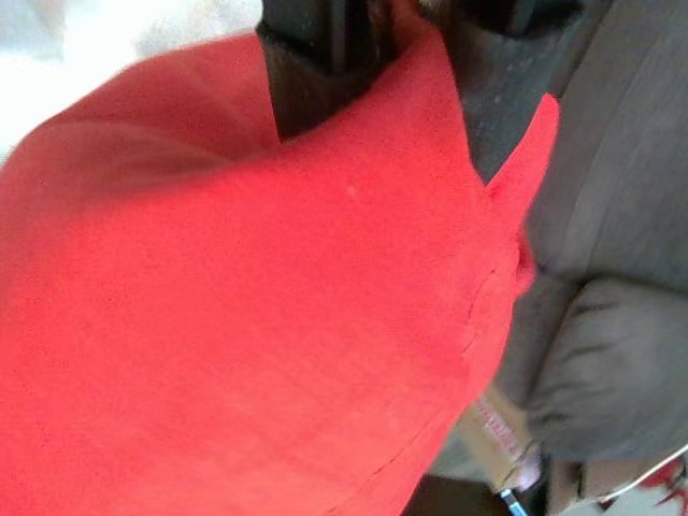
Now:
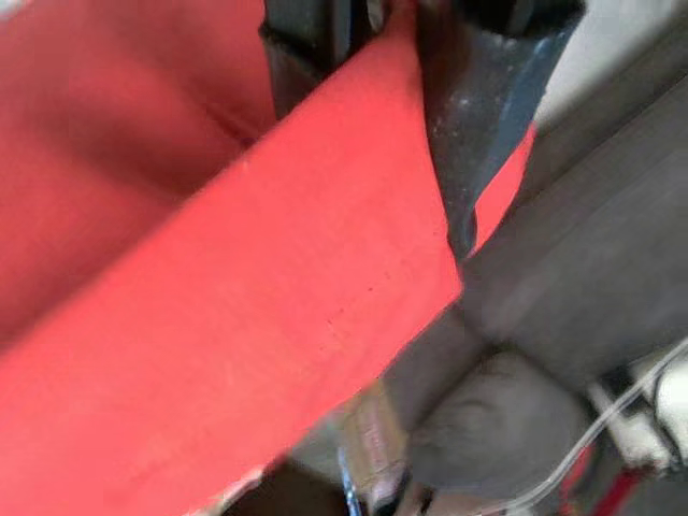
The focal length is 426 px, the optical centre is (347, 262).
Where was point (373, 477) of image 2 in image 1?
[514, 467]
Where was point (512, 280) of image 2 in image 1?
[566, 201]
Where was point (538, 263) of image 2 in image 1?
[587, 171]
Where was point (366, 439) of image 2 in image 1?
[489, 429]
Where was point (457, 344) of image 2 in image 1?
[537, 295]
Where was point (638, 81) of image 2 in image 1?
out of view
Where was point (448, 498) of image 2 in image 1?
[599, 466]
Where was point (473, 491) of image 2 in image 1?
[626, 449]
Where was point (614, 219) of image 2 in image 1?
[655, 83]
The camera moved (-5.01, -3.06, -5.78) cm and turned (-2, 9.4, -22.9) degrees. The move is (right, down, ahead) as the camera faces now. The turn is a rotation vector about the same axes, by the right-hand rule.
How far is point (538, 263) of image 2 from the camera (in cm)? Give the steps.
In image 1: (587, 171)
Lens distortion: small
Corrected for the turn = (587, 171) rotated by (2, -9.4, 22.9) degrees = (522, 244)
Disparity in y = 244 - 263 = -19 px
Pixels from centre = 244 - 262 = -18 px
Depth = (focal length · move down - pixels from centre · move ahead) / disparity = (426 · (-3.06) - (-18) · (-5.78)) / (-19) = (-1303.56 - 104.04) / (-19) = -1407.6 / (-19) = 74.1 cm
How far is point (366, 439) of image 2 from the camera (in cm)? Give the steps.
In image 1: (489, 429)
Lens distortion: small
Corrected for the turn = (489, 429) rotated by (2, -9.4, 22.9) degrees = (346, 435)
Disparity in x = 346 - 366 = -20 px
Pixels from centre = 346 - 347 = -1 px
Depth = (focal length · move right - pixels from centre · move ahead) / disparity = (426 · (-5.01) - (-1) · (-5.78)) / (-20) = (-2134.26 - 5.78) / (-20) = -2140.04 / (-20) = 107.0 cm
